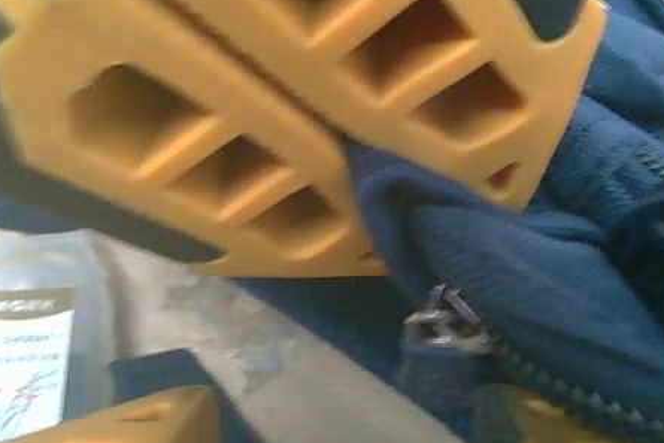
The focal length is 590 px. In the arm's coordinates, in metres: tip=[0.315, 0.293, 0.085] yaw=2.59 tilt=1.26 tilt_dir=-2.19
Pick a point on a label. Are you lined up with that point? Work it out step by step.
Label: pixel (12, 349)
Where the gripper would land if it went straight down: (350, 412)
Offset right in the image: about -0.073 m
Offset up in the image: about 0.031 m
Image right, in the arm's axes = (cos(yaw), sin(yaw)) = (cos(2.59), sin(2.59)) = (-0.852, 0.524)
Image up, in the arm's axes = (-sin(yaw), cos(yaw)) = (-0.524, -0.852)
Move = offset right * image right + offset up * image up = -0.073 * (-0.852, 0.524) + 0.031 * (-0.524, -0.852) = (0.046, -0.065) m
Target = tip + move = (0.315, 0.293) + (0.046, -0.065) = (0.361, 0.228) m
Distance to move = sqrt(0.046^2 + (-0.065)^2) = 0.080 m
Lined up (within 0.02 m)? 0.080 >= 0.02, so no
